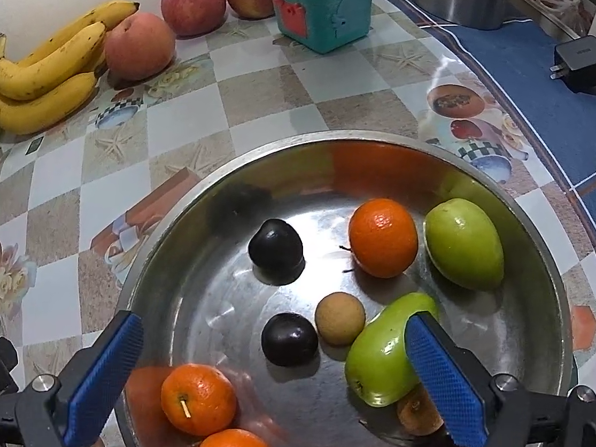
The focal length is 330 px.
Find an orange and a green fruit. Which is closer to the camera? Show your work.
Orange: pixel (381, 229), depth ≈ 14.9 cm
Green fruit: pixel (378, 372), depth ≈ 12.2 cm
Comparison: 12.2 < 14.9
Closer: green fruit
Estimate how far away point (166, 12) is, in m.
0.291
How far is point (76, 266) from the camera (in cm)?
20.7
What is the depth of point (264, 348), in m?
0.150
